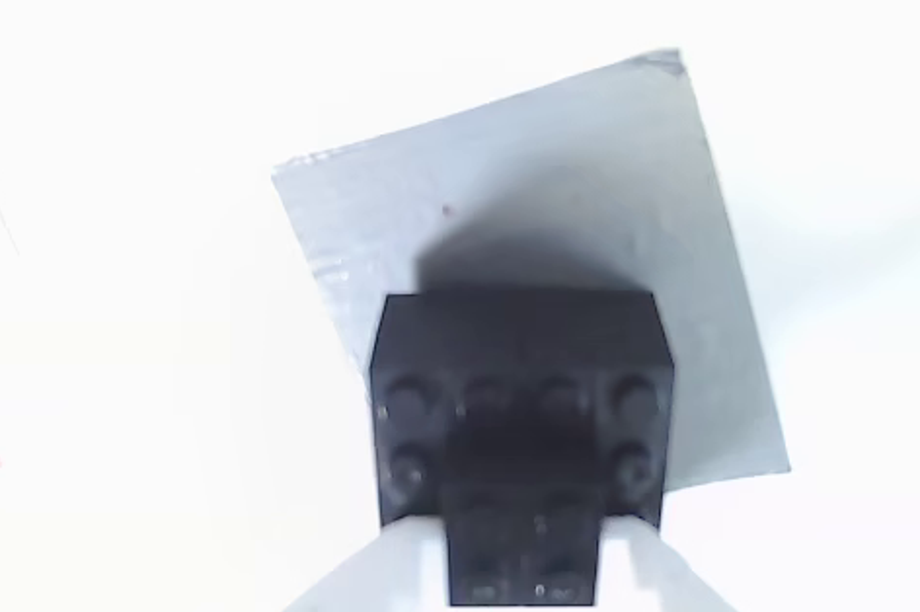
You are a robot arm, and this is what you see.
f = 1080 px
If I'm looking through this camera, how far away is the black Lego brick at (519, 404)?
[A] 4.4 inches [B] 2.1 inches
[A]

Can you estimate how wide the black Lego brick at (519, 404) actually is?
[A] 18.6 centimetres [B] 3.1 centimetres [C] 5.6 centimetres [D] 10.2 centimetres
[B]

